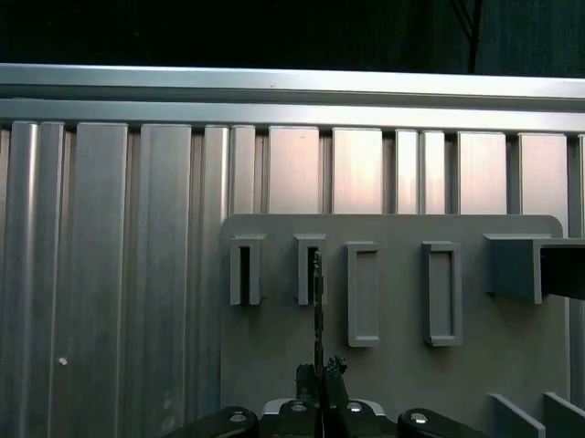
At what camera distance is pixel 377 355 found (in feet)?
0.70

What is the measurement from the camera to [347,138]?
0.23 m

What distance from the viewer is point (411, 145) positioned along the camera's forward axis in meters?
0.23

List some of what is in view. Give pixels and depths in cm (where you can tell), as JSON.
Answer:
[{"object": "holder block", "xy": [306, 268], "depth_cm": 20.2}, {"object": "ram", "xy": [317, 301]}]

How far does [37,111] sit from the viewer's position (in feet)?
0.72

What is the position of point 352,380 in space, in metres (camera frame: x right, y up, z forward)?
(0.036, -0.093, 0.215)

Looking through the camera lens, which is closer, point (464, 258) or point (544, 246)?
point (544, 246)

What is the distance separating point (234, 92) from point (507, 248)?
186 mm

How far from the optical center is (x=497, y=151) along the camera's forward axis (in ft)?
0.75

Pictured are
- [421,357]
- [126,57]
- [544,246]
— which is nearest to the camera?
[544,246]

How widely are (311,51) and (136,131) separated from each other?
963 millimetres

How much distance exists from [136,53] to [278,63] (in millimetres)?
415

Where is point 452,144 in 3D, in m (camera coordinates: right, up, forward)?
(0.104, 0.051, 0.231)

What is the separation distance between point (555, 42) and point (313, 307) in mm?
1337

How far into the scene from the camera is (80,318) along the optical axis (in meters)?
0.22

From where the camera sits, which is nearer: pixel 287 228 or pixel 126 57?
pixel 287 228

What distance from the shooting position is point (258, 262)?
0.20m

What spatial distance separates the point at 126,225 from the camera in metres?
0.22
